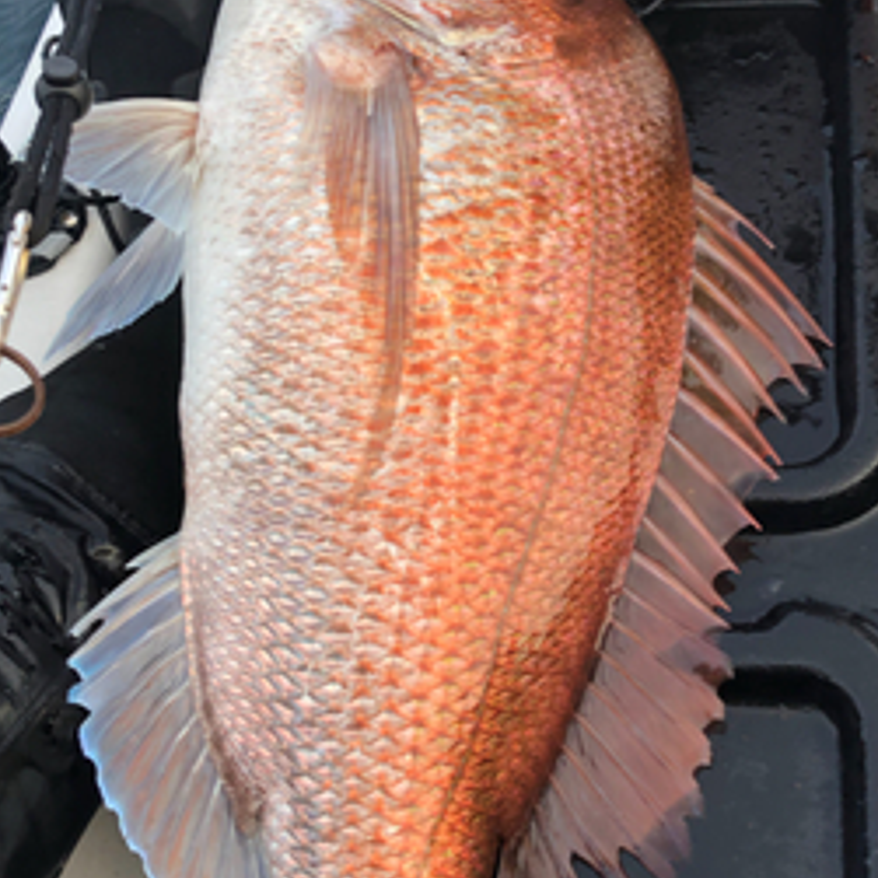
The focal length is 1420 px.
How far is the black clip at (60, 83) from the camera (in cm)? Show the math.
Edges: (57, 36), (57, 108)
Actual size: about 2.7 cm
Size in the image = 108 - 36 = 72 px
Depth = focal length * actual size / size in the image = 1420 * 2.7 / 72 = 53.3 cm
